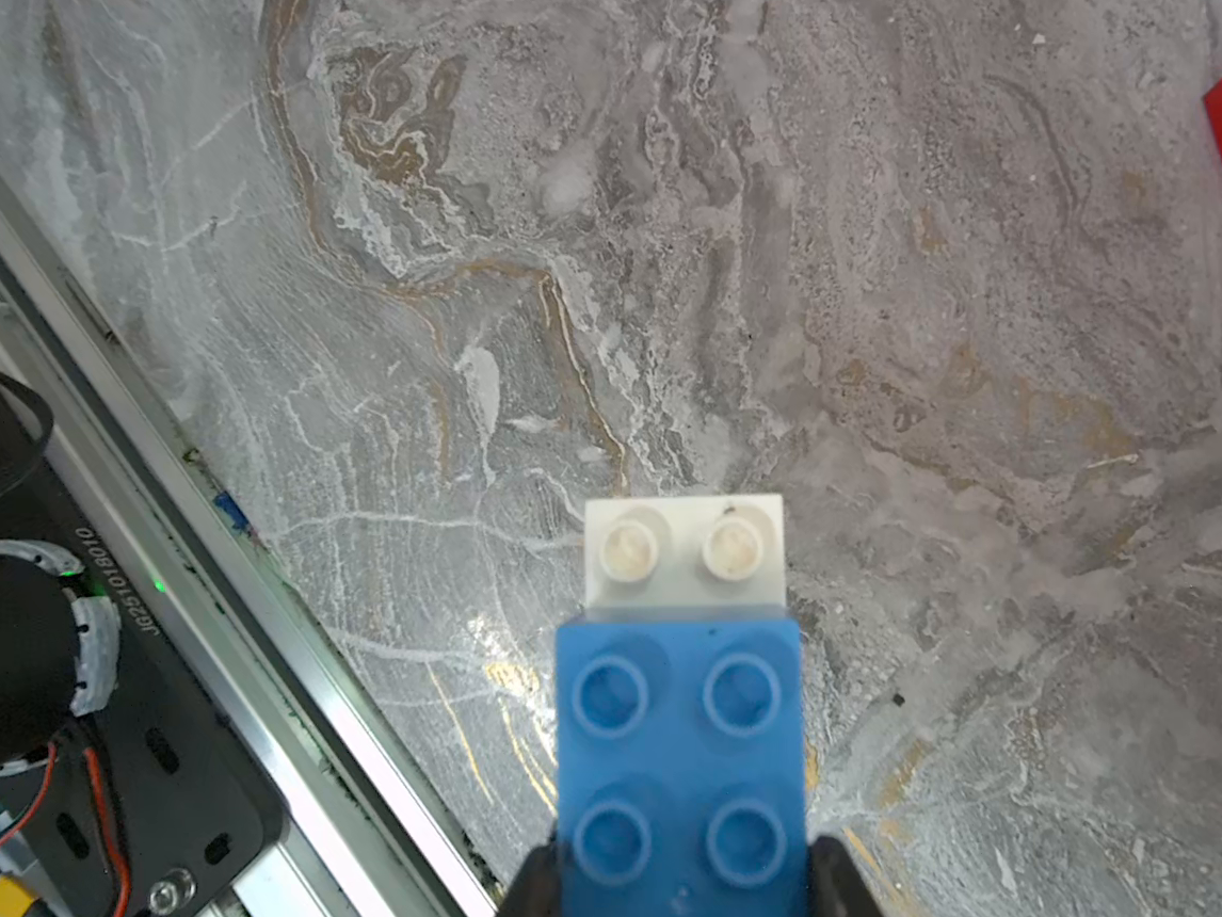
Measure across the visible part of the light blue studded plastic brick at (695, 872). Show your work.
True span ≈ 2.9 cm
Opposite edges: (562, 875), (805, 870)
Span in pixels = sqrt((805 - 562)^2 + (875 - 870)^2) = 243 px
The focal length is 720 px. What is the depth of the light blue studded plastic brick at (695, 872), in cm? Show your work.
Distance from the camera = focal length * true span / span in pixels = 720 * 2.9 / 243 = 8.6 cm
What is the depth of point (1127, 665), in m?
0.211
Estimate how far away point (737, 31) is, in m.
0.235
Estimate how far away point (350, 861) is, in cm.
23.1
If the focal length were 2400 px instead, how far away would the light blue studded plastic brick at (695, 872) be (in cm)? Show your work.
Distance from the camera = focal length * true span / span in pixels = 2400 * 2.9 / 243 = 28.6 cm
